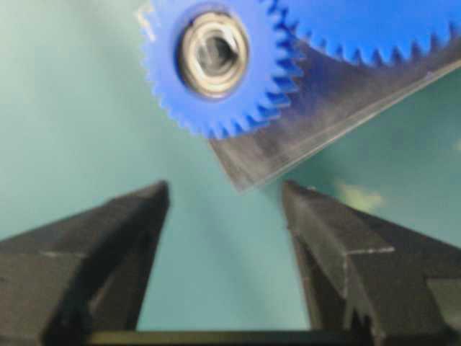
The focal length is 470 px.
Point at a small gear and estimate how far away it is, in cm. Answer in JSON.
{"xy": [221, 57], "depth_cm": 18.2}
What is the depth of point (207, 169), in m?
0.274
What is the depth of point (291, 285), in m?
0.262
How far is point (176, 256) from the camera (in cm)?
29.2
